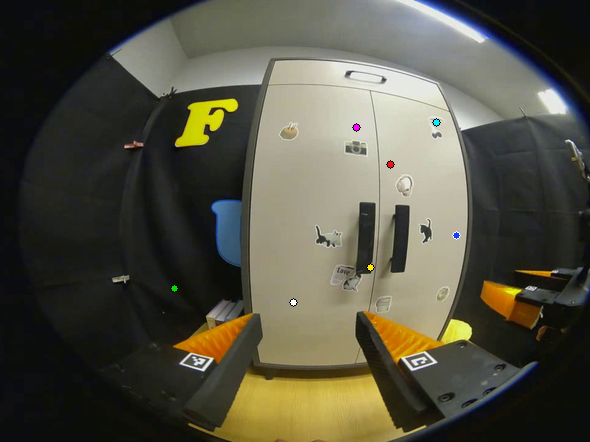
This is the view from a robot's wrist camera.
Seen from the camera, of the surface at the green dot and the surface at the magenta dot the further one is the surface at the green dot.
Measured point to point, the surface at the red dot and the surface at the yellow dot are 9.4 inches apart.
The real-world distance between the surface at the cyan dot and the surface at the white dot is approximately 23.9 inches.
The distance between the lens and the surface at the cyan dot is 13.8 inches.
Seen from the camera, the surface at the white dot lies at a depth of 14.8 inches.
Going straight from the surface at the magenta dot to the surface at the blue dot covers 14.5 inches.
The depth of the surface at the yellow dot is 13.0 inches.
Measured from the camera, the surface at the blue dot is 13.8 inches away.
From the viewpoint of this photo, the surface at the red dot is 14.1 inches away.
